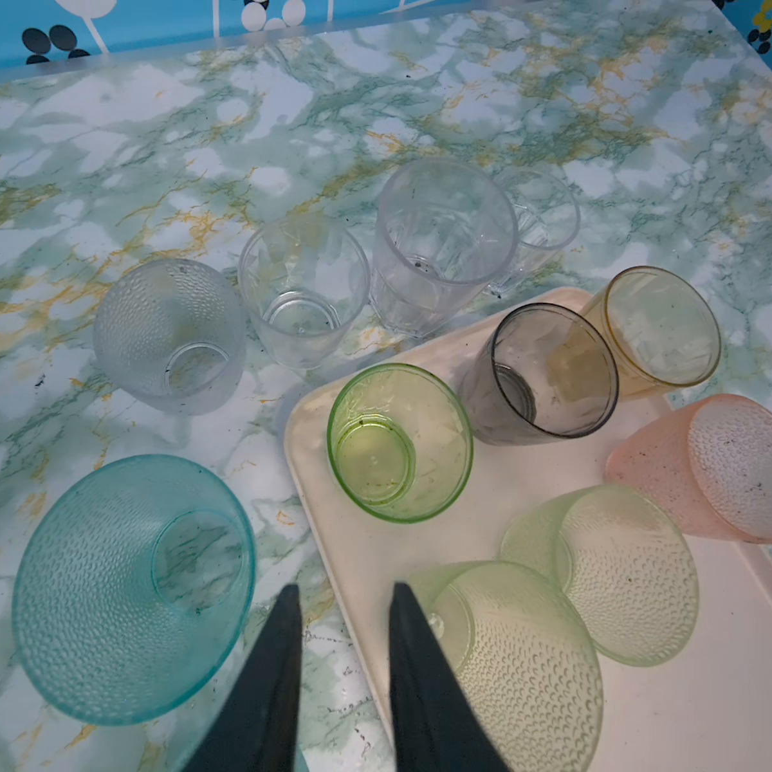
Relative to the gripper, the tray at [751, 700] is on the right.
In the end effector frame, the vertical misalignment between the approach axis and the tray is 20.7 cm down.
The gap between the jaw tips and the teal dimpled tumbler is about 18.6 cm.
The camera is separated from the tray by 26.4 cm.
